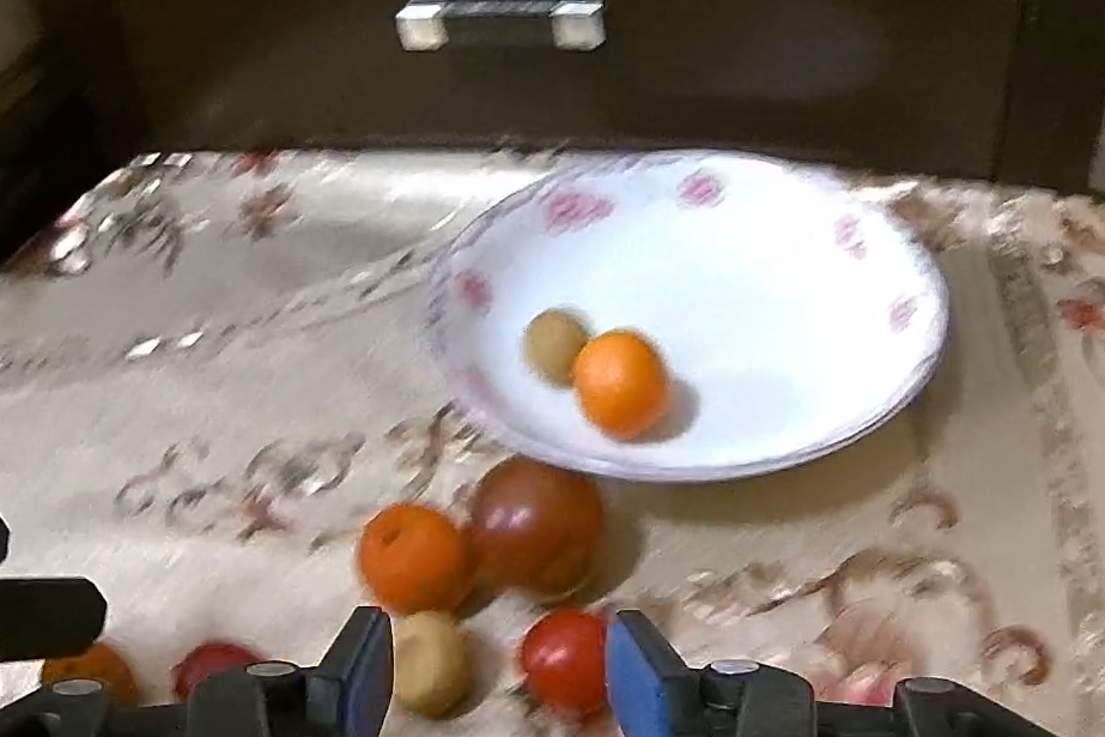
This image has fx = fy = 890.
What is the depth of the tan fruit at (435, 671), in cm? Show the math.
True span ≈ 3.0 cm
Opposite edges: (435, 612), (435, 719)
Apparent span = 719 − 612 = 107 px
Depth = focal length × true span ÷ apparent span = 890 × 3.0 ÷ 107 = 25.0 cm
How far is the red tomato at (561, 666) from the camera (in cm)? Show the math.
True span ≈ 2.9 cm
Opposite edges: (561, 608), (561, 717)
Apparent span = 717 − 608 = 109 px
Depth = focal length × true span ÷ apparent span = 890 × 2.9 ÷ 109 = 23.7 cm
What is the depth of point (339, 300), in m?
0.380
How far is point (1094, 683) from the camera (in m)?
0.206
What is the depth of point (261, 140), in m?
0.458
